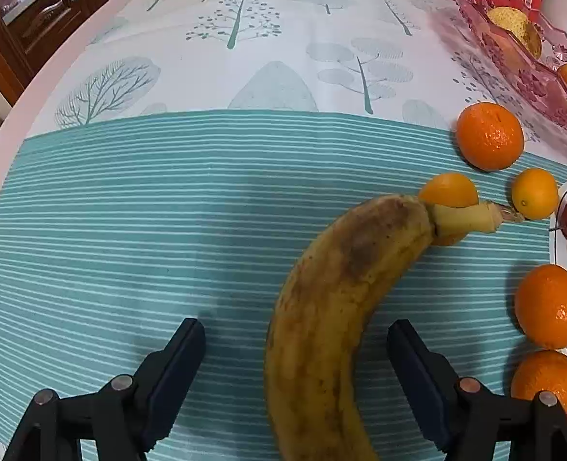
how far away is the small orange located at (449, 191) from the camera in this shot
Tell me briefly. 11.6 cm or so.
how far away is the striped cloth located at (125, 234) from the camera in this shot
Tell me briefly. 13.8 cm or so.
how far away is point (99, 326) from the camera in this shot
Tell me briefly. 11.8 cm or so.
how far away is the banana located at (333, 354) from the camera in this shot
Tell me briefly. 8.8 cm or so.
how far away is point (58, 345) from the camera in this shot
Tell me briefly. 11.3 cm or so.
